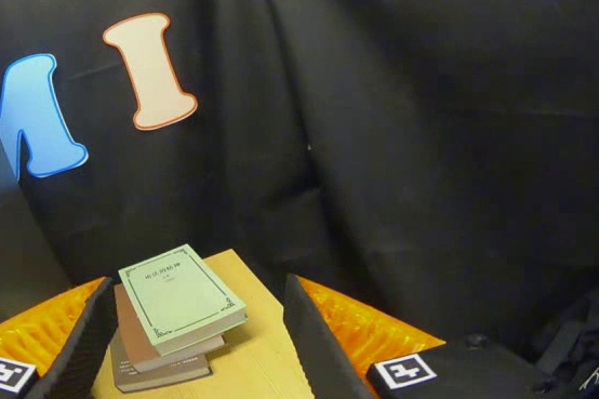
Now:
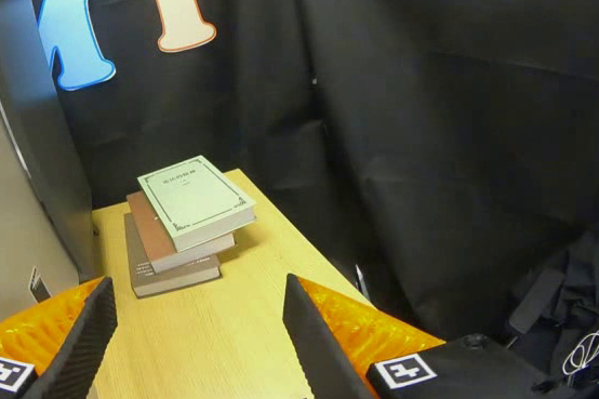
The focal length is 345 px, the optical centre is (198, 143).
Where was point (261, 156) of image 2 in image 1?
[256, 230]
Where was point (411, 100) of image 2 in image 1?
[418, 163]
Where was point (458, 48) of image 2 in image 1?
[469, 100]
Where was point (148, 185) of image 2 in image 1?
[129, 280]
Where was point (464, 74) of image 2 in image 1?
[476, 129]
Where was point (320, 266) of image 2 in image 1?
hidden
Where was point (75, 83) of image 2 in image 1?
[45, 170]
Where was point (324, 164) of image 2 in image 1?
[325, 234]
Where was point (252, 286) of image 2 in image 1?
[244, 380]
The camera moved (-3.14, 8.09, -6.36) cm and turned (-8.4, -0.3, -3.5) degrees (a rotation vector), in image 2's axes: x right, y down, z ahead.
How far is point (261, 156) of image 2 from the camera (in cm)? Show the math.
In image 1: (256, 230)
Lens distortion: too large to triangulate
Depth by eye ≈ 80.9 cm
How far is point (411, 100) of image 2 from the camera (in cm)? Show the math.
In image 1: (418, 163)
Lens distortion: too large to triangulate
Depth by eye ≈ 56.4 cm
